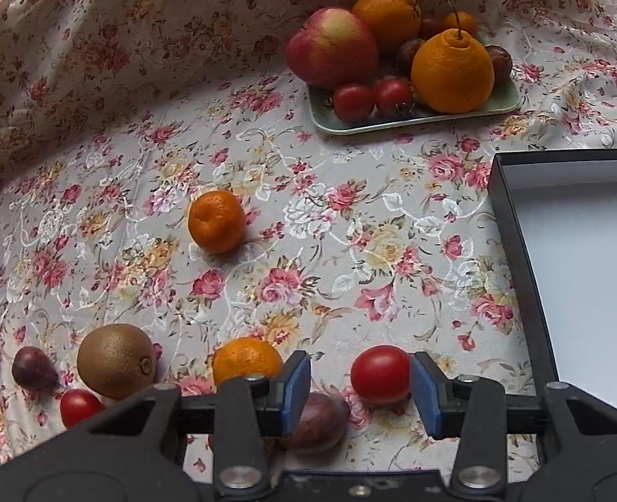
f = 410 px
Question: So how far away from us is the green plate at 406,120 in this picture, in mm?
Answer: 315 millimeters

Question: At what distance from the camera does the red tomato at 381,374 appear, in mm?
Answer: 207 millimeters

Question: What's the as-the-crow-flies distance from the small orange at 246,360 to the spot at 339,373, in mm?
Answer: 58 millimeters

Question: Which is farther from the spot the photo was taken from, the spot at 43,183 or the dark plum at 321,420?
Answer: the spot at 43,183

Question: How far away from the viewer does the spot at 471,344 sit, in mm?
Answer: 227 millimeters

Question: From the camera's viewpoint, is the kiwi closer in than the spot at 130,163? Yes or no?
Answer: yes

